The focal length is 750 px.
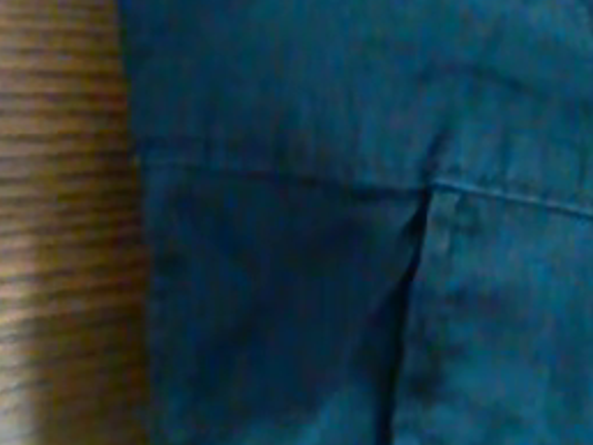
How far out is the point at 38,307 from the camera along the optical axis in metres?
0.110

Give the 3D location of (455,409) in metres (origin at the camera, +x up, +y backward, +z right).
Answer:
(-0.030, -0.118, 0.025)

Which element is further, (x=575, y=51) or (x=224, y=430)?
(x=575, y=51)

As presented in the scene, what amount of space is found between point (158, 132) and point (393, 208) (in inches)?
1.45

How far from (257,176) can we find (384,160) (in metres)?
0.020

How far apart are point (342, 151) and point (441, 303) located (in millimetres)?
29

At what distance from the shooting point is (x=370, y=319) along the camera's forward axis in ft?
0.364

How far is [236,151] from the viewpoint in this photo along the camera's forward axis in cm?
10.3

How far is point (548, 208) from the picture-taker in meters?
0.132

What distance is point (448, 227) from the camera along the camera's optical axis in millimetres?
118

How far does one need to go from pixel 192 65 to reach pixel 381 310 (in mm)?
45

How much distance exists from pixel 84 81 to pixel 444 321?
0.068 m

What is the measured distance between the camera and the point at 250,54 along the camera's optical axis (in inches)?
4.01

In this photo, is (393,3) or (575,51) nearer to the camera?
(393,3)

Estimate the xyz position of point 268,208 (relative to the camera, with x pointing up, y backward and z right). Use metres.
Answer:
(0.002, -0.105, -0.004)

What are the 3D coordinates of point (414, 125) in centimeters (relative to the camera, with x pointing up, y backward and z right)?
(1.4, -11.4, 1.8)

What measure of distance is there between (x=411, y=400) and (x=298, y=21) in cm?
5.8

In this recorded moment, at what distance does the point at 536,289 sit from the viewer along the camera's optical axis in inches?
5.15

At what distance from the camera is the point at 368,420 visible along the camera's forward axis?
0.361 feet

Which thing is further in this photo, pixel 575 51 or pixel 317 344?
pixel 575 51

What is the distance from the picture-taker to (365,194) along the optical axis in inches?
4.35
